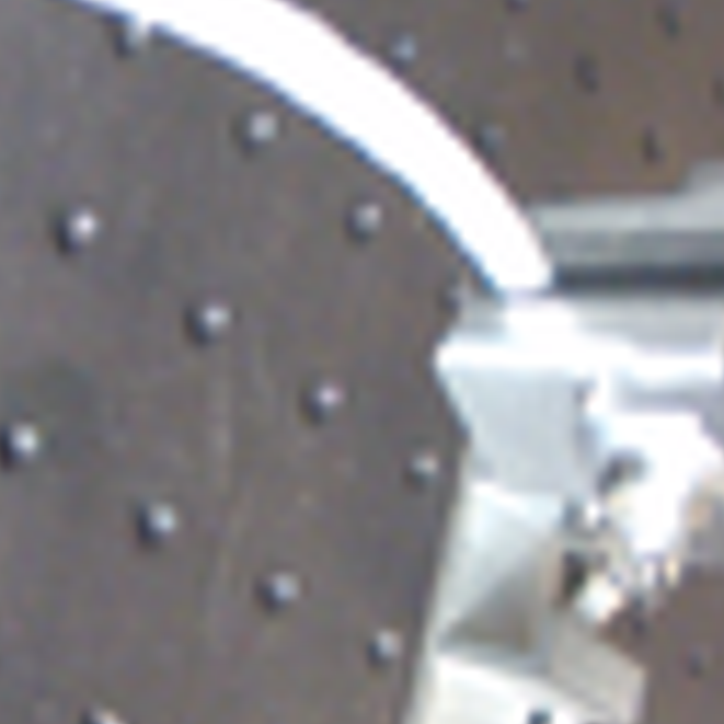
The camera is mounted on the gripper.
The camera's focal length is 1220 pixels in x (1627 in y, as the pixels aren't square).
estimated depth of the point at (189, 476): 175 mm.
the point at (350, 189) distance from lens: 196 mm.
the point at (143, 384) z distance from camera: 170 mm.
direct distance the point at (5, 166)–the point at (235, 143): 38 mm.
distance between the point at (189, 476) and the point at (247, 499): 11 mm.
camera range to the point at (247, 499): 182 mm.
